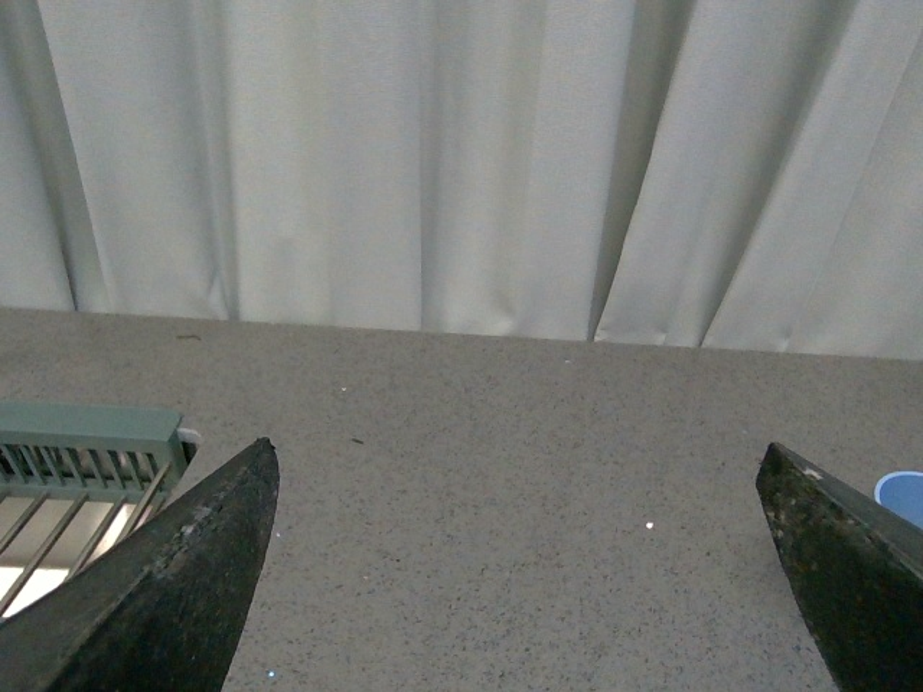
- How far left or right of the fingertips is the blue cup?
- right by 25.7 centimeters
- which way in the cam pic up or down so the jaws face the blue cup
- down
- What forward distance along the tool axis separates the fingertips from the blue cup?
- 18.0 centimeters
